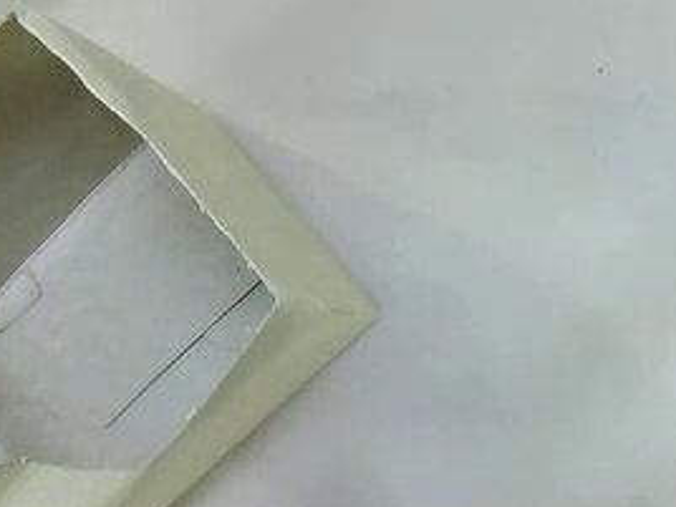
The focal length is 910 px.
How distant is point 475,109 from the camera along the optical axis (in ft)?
0.796

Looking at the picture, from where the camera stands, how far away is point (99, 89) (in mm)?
168

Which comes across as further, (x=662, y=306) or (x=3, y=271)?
(x=3, y=271)

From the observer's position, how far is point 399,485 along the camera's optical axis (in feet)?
0.770

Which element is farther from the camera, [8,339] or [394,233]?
[8,339]

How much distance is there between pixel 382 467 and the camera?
236 millimetres

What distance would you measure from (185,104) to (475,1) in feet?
0.276

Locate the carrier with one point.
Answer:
(6, 346)

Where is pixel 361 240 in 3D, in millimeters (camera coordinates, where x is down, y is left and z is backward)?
(-3, -6, -245)

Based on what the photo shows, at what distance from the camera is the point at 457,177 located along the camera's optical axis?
0.241 m

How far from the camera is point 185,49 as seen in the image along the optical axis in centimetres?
26.6

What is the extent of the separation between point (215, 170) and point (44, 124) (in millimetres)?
50

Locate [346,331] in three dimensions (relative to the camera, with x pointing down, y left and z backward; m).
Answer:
(0.020, -0.002, -0.231)

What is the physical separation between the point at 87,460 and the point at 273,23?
137mm

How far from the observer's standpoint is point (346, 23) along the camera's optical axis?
10.04 inches

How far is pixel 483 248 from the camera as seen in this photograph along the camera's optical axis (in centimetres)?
23.7

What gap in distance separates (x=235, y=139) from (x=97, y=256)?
0.174 feet

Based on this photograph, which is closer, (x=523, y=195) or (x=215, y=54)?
(x=523, y=195)
